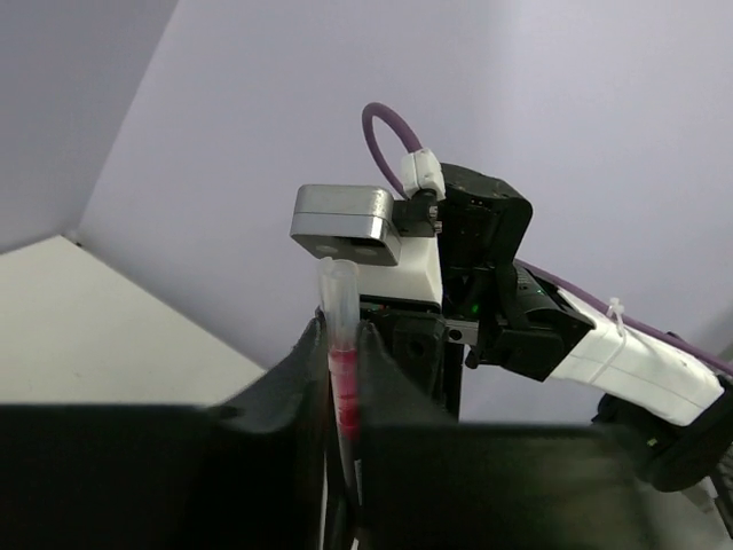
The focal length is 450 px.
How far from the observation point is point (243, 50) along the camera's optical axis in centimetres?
64.9

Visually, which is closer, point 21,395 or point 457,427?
point 457,427

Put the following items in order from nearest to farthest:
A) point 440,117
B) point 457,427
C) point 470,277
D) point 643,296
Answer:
point 457,427 < point 470,277 < point 440,117 < point 643,296

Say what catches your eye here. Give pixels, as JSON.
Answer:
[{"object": "clear whitish cap", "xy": [339, 300]}]

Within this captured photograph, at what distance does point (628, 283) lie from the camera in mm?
701

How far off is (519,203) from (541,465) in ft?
0.819

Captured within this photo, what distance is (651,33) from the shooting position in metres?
0.580

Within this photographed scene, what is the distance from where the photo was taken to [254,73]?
0.659m

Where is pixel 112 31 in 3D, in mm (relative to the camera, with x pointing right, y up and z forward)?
(-321, 314, 565)

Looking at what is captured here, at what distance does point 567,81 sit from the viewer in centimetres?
61.2

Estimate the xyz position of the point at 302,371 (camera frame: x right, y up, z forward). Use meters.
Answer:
(-0.014, -0.021, 0.099)

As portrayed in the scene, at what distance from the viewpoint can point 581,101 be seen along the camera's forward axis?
618mm

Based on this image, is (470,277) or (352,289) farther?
(470,277)

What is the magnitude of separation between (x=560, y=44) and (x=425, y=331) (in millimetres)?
577

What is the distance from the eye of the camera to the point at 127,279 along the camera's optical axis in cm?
79.1

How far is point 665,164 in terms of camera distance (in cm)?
63.2

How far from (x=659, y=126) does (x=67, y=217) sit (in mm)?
912

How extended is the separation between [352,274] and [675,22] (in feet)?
2.234
